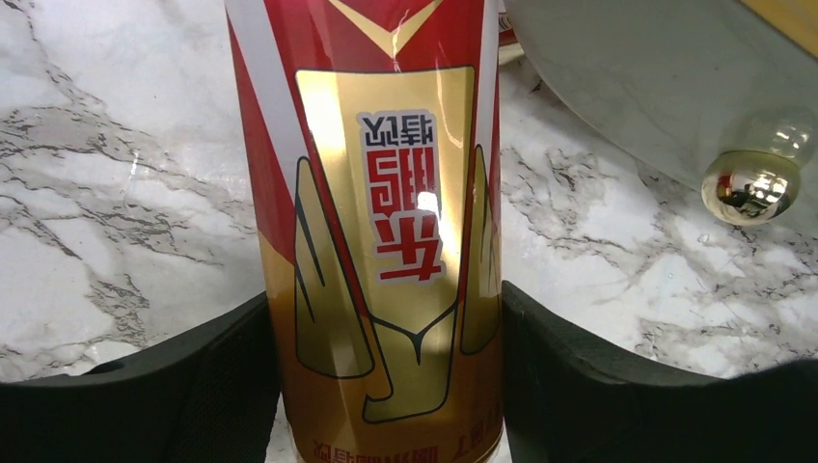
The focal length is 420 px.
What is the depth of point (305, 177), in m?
0.090
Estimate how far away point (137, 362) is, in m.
0.078
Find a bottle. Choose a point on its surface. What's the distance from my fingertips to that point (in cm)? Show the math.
Where the fingertips would meet: at (392, 289), depth ~ 14.9 cm
Bottle: at (368, 74), depth ~ 8.6 cm
Ahead = object depth - fingertip depth = 8.6 - 14.9 = -6.3 cm
Right of the fingertips ~ -0.2 cm
Down from the fingertips ~ -5.2 cm
Straight-line distance = sqrt(ahead**2 + right**2 + down**2) = sqrt((-6.3)**2 + (-0.2)**2 + (-5.2)**2) = 8.2 cm
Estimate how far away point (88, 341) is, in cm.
13.9
